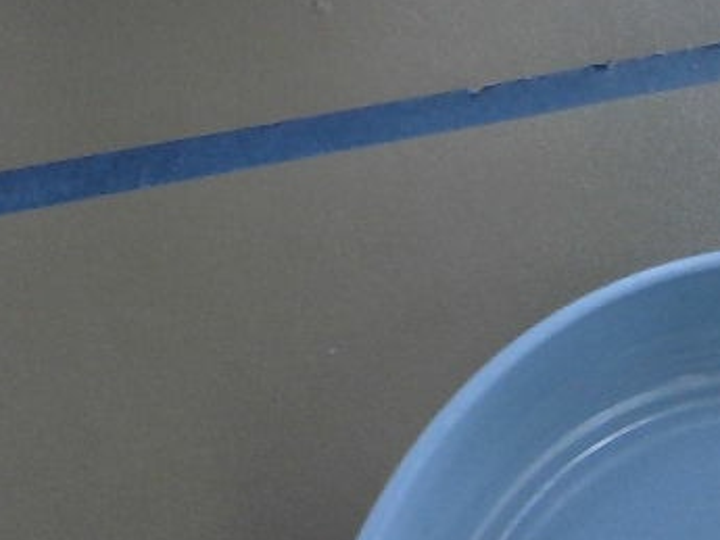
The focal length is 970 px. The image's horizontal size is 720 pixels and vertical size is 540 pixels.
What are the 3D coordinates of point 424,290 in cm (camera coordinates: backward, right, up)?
(-19.8, 1.3, -0.4)

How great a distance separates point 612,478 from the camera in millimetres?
183

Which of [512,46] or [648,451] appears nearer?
[648,451]

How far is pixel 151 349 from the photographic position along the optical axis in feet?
0.612

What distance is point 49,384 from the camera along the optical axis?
18.1 cm

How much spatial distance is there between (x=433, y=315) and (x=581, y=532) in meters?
0.049

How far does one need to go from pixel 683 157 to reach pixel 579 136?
0.024 meters

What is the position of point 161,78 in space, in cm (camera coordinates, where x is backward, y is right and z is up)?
(-20.9, -4.3, 4.2)

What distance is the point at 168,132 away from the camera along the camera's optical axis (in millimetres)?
204

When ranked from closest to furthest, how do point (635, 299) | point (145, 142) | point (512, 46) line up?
point (635, 299) < point (145, 142) < point (512, 46)

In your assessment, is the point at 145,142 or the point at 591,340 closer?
the point at 591,340

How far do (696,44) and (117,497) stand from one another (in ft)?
0.541

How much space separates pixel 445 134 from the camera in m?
0.212

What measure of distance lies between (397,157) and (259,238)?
35 millimetres

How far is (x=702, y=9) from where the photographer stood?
23.5cm

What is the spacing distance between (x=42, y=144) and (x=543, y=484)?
0.121 metres

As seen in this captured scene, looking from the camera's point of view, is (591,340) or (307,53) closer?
(591,340)

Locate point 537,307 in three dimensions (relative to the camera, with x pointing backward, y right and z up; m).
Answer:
(-0.200, 0.036, -0.008)

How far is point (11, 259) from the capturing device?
0.190 meters

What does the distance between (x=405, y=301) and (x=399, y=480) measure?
0.040 metres

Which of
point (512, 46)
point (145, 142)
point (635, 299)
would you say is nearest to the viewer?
point (635, 299)

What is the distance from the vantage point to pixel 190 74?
21.0cm

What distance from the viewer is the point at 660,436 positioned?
0.186 m
